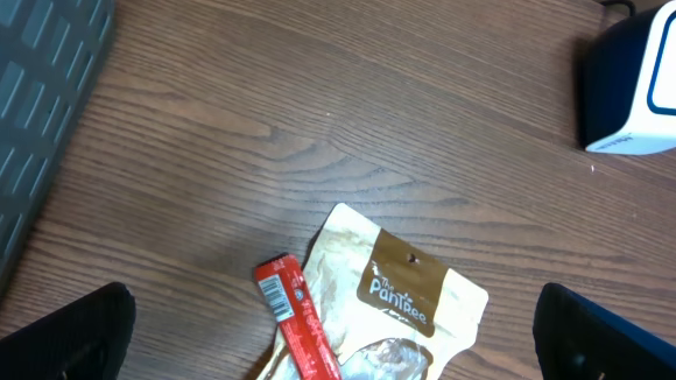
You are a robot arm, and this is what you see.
- pre-approach gripper alignment for the tan PanTree pouch: 5.5 centimetres to the right and 14.8 centimetres down
- end effector to the tan PanTree pouch axial: 14.2 centimetres
